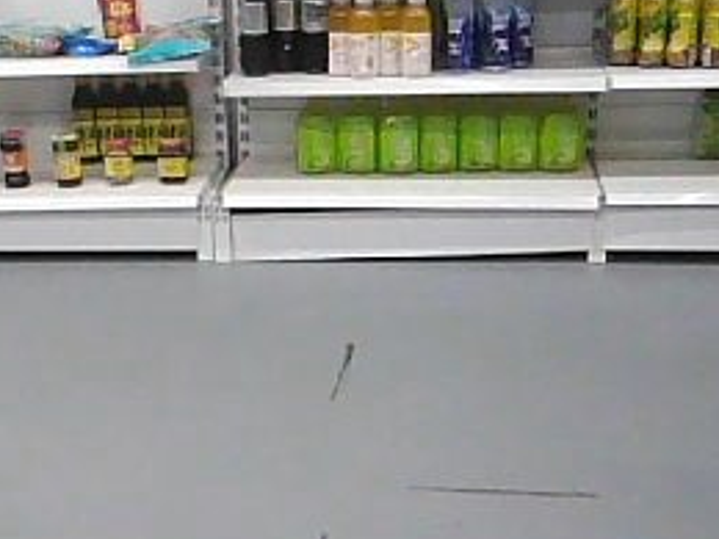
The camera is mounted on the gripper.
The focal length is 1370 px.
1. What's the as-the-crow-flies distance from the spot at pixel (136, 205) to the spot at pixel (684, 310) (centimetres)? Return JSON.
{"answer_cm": 129}
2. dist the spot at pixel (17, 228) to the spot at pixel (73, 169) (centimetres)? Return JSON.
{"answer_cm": 20}
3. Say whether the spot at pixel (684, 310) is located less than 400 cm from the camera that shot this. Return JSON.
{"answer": true}
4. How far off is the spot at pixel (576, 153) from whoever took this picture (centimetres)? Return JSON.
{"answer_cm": 339}
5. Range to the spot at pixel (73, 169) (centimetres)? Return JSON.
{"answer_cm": 339}
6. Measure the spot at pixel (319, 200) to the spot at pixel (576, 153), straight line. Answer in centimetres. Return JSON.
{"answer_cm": 64}
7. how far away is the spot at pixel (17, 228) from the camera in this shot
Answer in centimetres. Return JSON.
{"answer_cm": 333}
